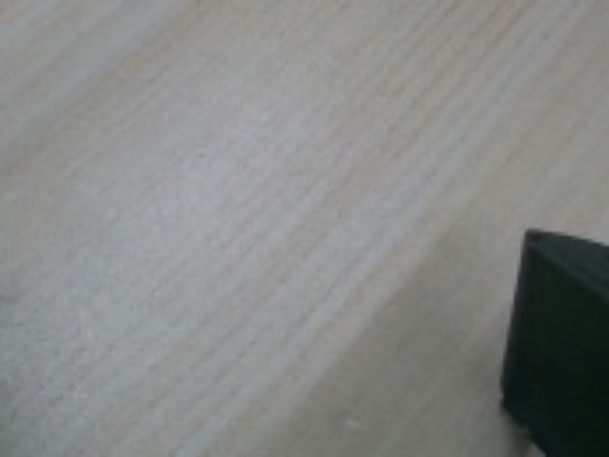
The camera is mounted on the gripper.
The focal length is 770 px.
[request] Would you say pixel 44,353 sits under 20 centimetres away from the camera? Yes or no?
[reply] yes
[request] what's the real distance pixel 132,237 to pixel 44,353
[cm] Answer in a sentence.
[reply] A string stretched from pixel 132,237 to pixel 44,353 would measure 2.2 centimetres.
[request] Give me the depth of pixel 498,177. [cm] Answer in a sentence.
[reply] The distance between the camera and pixel 498,177 comes out to 12.9 centimetres.
[request] Range to pixel 244,75, in cm? Tell me briefly.
[reply] Pixel 244,75 is at a depth of 12.9 centimetres.
[request] Tell me the distance from the viewpoint to pixel 469,36. [cm] Tell me briefly.
[reply] In camera coordinates, pixel 469,36 has a depth of 14.1 centimetres.
[request] Estimate the distance from the camera to pixel 364,391. [cm] Answer in a sentence.
[reply] In this image, the depth of pixel 364,391 is roughly 11.0 centimetres.
